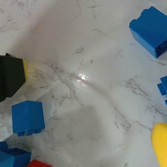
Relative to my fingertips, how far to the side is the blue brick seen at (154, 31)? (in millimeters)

85 mm right

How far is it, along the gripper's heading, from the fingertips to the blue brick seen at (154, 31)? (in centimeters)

9.8 cm

